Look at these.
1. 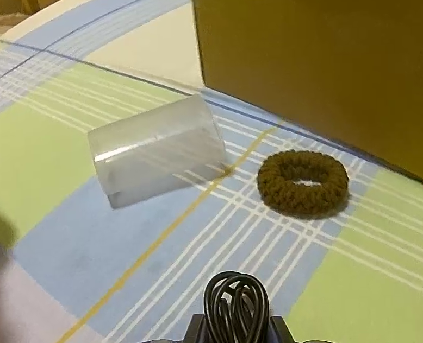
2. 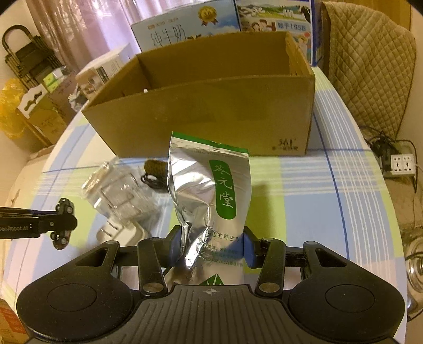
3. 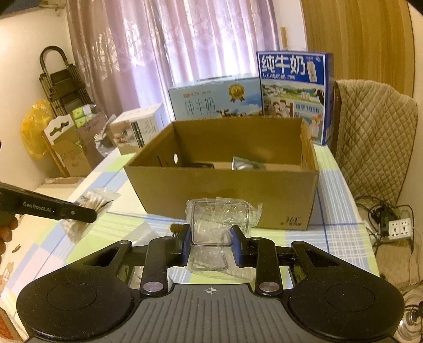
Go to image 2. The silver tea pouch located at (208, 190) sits 0.132 meters from the camera.
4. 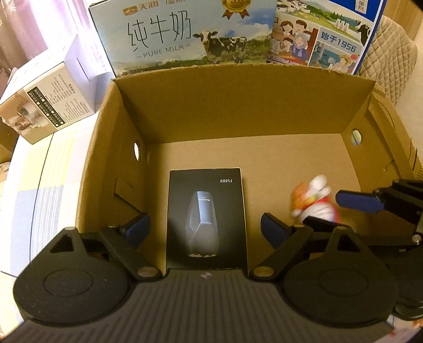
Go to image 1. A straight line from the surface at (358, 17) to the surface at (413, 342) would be 0.158 meters long.
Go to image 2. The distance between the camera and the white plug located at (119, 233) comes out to 0.226 meters.
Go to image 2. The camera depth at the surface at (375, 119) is 0.547 meters.
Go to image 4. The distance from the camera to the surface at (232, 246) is 0.178 meters.
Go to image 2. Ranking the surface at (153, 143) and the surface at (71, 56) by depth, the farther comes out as the surface at (71, 56).
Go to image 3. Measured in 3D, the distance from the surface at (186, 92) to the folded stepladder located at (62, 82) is 1.738 meters.
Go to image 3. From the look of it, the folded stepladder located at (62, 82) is 1.323 meters from the camera.
